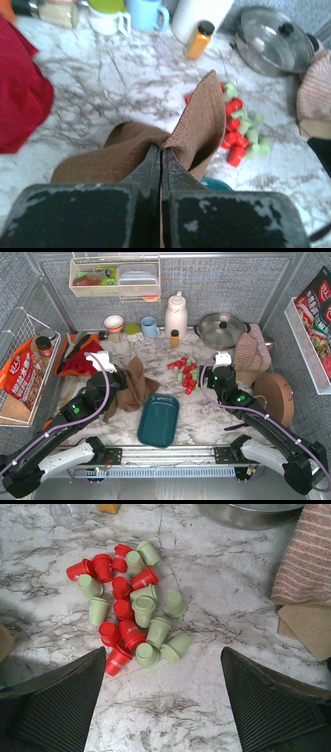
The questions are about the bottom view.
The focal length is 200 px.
Could you check which is nearer to the camera, the spot at pixel (x=178, y=704) or the spot at pixel (x=33, y=603)?
1: the spot at pixel (x=178, y=704)
2: the spot at pixel (x=33, y=603)
Answer: 1
Could you check which is nearer to the camera, the spot at pixel (x=265, y=668) or the coffee capsules at (x=129, y=614)?
1: the spot at pixel (x=265, y=668)
2: the coffee capsules at (x=129, y=614)
Answer: 1
Determine whether the spot at pixel (x=85, y=589) is located at a distance greater than 150 millimetres from the camera.
1: Yes
2: No
Answer: 1
Between the coffee capsules at (x=129, y=614) and the spot at pixel (x=178, y=704), how far is it?
1: 103 millimetres
2: 242 millimetres
3: 158 millimetres
4: 67 millimetres
Answer: 3
How much is the distance from the spot at pixel (x=250, y=596) to the spot at pixel (x=117, y=597)?
1: 231 millimetres
2: 152 millimetres
3: 100 millimetres
Answer: 1
For this image, determine the depth of the spot at pixel (x=125, y=590).
1: 160 millimetres
2: 78 millimetres
3: 327 millimetres
Answer: 3
Give the depth of the spot at pixel (x=117, y=597) relative to the camera.
1: 343 millimetres
2: 181 millimetres
Answer: 1
At what distance from the camera does the spot at pixel (x=250, y=596) appear?
1: 215 millimetres
2: 355 millimetres
3: 131 millimetres
Answer: 2
